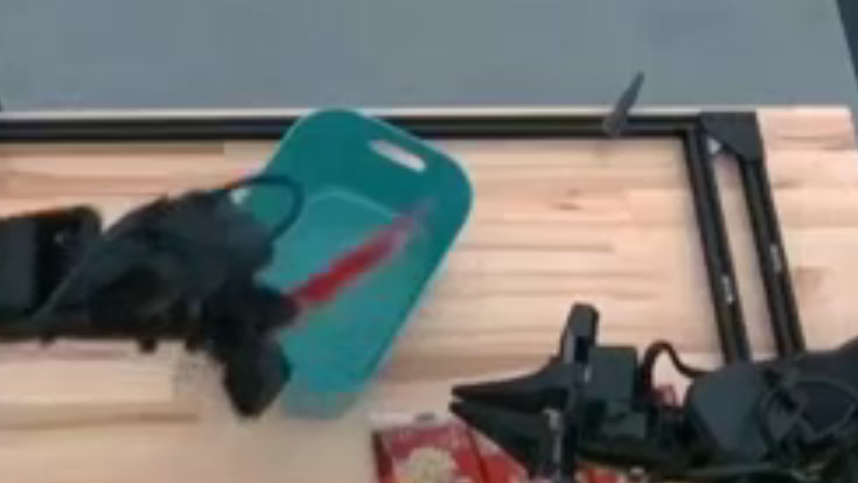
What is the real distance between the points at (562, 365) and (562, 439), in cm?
5.4
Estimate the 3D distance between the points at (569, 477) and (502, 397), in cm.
9.2
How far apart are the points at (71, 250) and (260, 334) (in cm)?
14.8
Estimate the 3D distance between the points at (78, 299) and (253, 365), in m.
0.135
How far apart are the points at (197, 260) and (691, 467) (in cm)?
37.6
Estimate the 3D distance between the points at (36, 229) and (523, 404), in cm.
37.9
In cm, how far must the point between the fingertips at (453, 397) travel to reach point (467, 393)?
1.2
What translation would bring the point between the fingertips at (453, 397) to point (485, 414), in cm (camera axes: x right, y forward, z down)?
2.0, -2.0, 1.1
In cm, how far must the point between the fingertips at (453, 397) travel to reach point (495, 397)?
3.2
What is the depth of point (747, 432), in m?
0.703
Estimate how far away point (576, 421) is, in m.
0.811
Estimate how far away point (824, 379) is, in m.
0.779
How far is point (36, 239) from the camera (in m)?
0.721
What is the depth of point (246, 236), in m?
0.767
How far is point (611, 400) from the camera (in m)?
0.736
